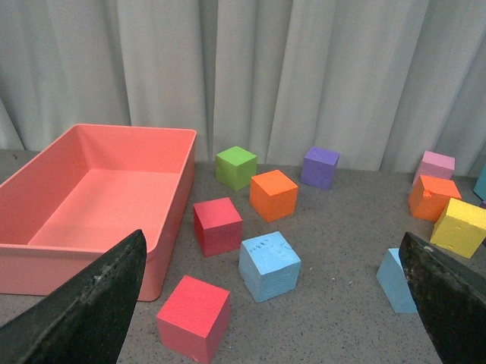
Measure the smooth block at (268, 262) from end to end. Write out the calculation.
True span: about 8.2 cm
Opposite edges: (258, 236), (280, 294)
Span in the image = sqrt((280 - 258)^2 + (294 - 236)^2) = 62 px
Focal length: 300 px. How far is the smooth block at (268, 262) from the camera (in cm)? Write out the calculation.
Depth = focal length * true span / span in the image = 300 * 8.2 / 62 = 39.7 cm
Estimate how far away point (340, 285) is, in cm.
43.1
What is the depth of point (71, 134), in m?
0.578
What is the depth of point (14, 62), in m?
0.616
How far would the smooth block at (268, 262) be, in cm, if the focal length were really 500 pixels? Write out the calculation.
Depth = focal length * true span / span in the image = 500 * 8.2 / 62 = 66.1 cm
